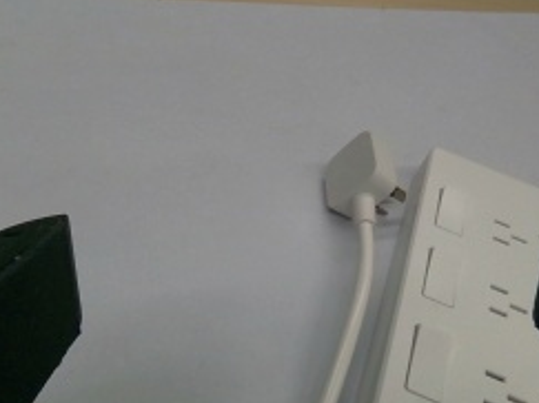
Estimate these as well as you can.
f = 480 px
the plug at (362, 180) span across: 4 cm.
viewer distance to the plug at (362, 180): 24 cm.
